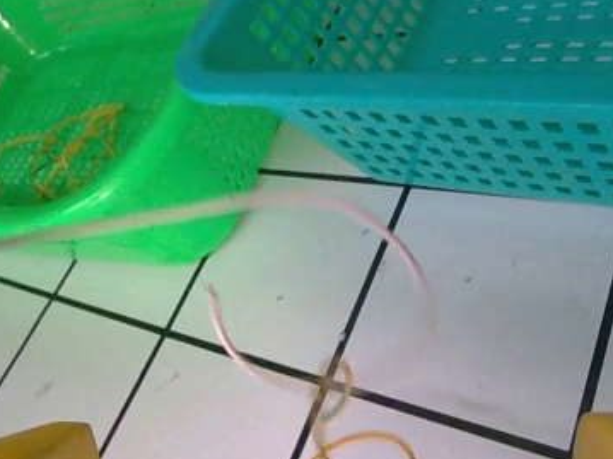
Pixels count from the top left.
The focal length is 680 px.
Could you check which is nearer to the camera, the point at (91,63) or the point at (214,306)? Answer: The point at (214,306) is closer.
Could you check which is nearer to the camera, the point at (292,92) or the point at (519,200)? Answer: The point at (292,92) is closer.
Could you check which is nearer to the camera, the point at (357,372) or the point at (219,232)? Answer: The point at (357,372) is closer.
